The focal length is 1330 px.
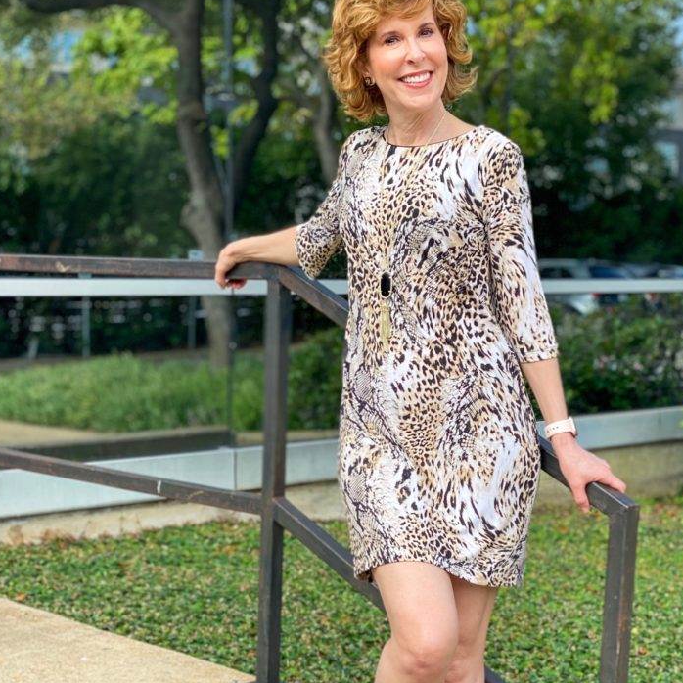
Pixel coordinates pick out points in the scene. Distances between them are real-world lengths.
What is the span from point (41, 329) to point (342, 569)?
11.6 feet

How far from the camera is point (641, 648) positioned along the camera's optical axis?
4.18 m

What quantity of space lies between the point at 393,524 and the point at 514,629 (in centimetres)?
206

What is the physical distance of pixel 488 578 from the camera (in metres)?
2.40

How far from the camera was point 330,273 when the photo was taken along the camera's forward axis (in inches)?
150

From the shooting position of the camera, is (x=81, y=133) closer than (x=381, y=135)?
No

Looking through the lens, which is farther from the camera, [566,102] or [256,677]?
[566,102]

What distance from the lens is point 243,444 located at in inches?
238

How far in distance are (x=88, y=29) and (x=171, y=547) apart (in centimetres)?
250

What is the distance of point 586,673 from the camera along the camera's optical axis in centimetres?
393

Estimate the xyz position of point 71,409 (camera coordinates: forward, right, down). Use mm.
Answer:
(6239, -1265, 319)

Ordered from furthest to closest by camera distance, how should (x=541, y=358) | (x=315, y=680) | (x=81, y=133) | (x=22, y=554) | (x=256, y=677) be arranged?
1. (x=81, y=133)
2. (x=22, y=554)
3. (x=315, y=680)
4. (x=256, y=677)
5. (x=541, y=358)

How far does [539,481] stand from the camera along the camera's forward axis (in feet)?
8.19

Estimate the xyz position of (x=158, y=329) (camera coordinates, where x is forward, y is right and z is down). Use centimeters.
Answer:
(631, -87, -6)

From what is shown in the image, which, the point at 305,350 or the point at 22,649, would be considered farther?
the point at 305,350

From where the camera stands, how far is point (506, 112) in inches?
297

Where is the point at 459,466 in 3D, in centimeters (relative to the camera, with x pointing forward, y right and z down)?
(240, 21, 22)

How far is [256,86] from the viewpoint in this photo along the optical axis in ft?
22.0

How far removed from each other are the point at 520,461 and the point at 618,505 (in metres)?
0.21

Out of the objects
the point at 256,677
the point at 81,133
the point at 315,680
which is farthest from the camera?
the point at 81,133

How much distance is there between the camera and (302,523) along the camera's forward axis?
299 cm

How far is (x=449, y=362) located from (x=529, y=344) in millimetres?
147

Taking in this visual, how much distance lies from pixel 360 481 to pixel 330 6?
15.5 ft
